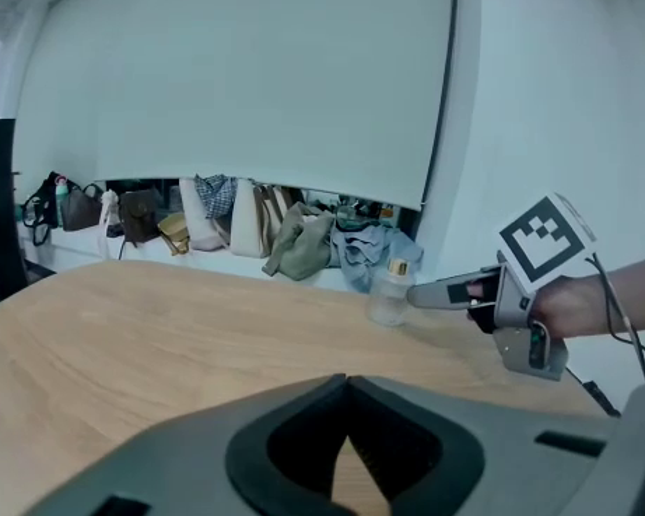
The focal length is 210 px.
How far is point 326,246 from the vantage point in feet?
2.189

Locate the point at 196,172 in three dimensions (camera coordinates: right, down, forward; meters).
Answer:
(-0.538, -0.366, 0.824)

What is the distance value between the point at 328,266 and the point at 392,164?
1.563 feet

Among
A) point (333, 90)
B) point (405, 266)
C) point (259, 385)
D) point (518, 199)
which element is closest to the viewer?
point (259, 385)

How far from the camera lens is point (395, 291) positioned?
0.296m

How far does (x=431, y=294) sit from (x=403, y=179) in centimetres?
70.4

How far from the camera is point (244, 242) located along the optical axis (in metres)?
0.696

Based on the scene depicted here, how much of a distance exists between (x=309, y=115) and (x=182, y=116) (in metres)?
0.558

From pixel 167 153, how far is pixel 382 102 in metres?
0.927

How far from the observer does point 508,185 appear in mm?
551

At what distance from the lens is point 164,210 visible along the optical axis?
1.112 metres

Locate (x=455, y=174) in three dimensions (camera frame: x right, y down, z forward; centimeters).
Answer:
(43.7, -29.2, 60.7)

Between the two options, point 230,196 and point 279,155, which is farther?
point 279,155

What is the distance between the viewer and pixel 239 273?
2.321 feet

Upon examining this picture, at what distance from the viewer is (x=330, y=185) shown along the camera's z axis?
807mm

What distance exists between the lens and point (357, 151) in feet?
2.511

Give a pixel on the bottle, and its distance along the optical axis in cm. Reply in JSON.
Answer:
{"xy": [389, 295], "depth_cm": 29.9}

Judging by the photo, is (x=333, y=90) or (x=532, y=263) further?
(x=333, y=90)
